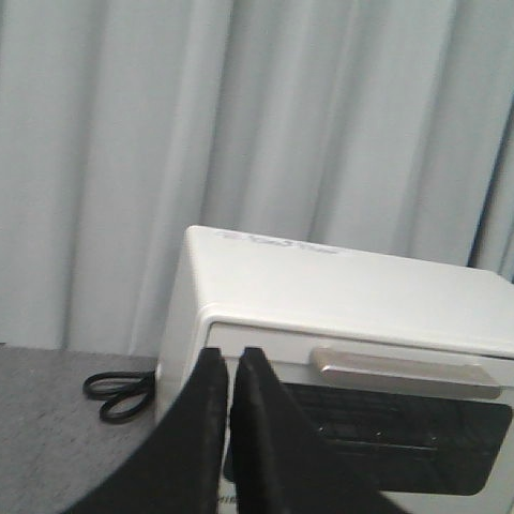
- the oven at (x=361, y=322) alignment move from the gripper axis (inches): right by 4, down by 5
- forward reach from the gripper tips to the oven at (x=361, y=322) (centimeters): 24
